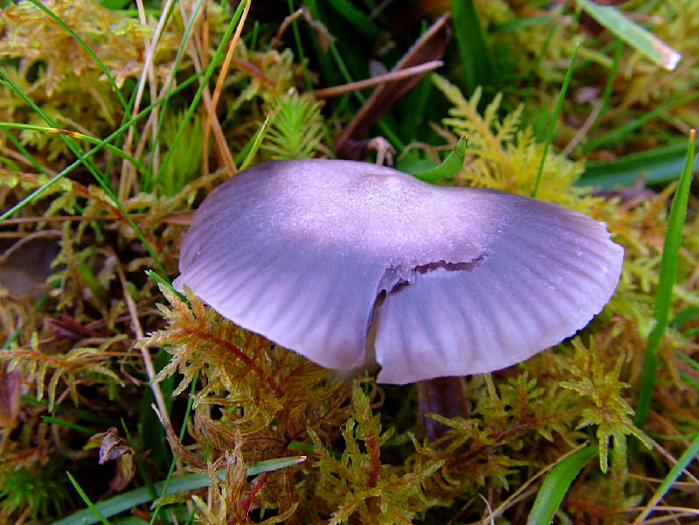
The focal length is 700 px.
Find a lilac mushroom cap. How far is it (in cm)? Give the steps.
Location: (398, 257)
Endpoints: (182, 247), (612, 289)
Size in pixels = √((612 − 182)² + (289 − 247)²) = 432 px
Physical size ≈ 4.0 cm
Depth = focal length × physical size / size in pixels = 700 × 4.0 / 432 = 6.5 cm
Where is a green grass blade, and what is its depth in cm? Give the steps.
Location: (554, 119)
Endpoints: (533, 196), (578, 44)
Size in pixels = √((578 − 533)² + (196 − 44)²) = 159 px
Physical size ≈ 1.8 cm
Depth = focal length × physical size / size in pixels = 700 × 1.8 / 159 = 7.9 cm
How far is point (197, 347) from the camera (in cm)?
6.7
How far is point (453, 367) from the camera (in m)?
0.059
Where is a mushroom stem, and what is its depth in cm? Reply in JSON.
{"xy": [441, 403], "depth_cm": 7.7}
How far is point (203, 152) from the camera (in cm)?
8.8
